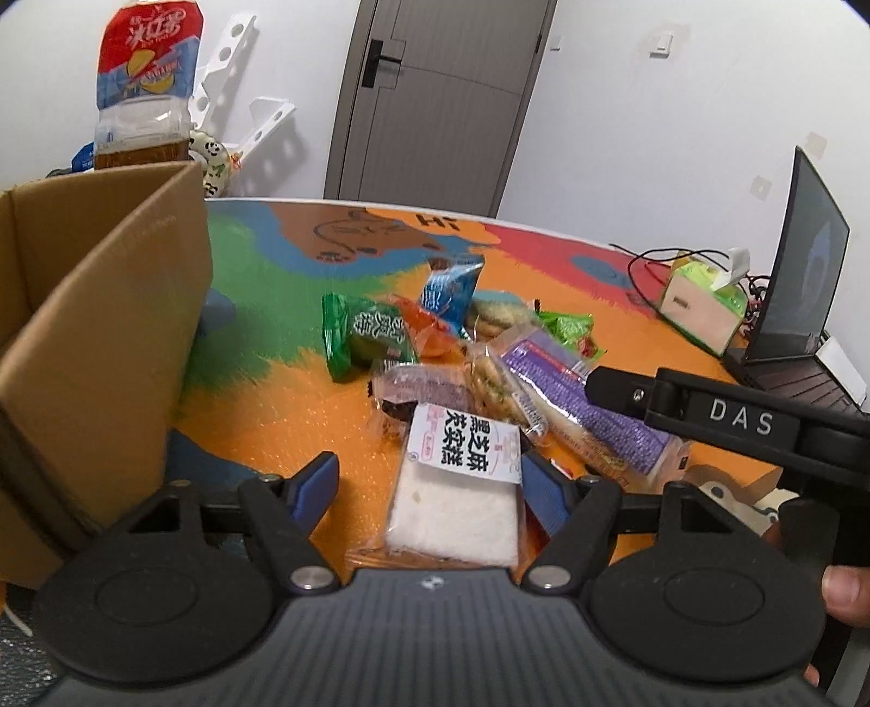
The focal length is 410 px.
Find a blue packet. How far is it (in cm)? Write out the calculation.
Position in the image: (449, 289)
Edges: (426, 281), (472, 296)
Size in pixels = sqrt((472 - 426)^2 + (296 - 281)^2) = 48 px
True size ≈ 3.1 cm
Distance from the camera = focal length * true size / size in pixels = 410 * 3.1 / 48 = 26.5 cm
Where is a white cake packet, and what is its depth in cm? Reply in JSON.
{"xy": [455, 490], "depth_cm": 14.5}
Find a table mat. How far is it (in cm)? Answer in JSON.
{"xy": [283, 414], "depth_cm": 18.7}
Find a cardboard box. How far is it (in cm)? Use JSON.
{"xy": [104, 332], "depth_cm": 8.2}
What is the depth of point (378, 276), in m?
0.324
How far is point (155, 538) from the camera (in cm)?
6.0
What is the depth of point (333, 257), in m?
0.337
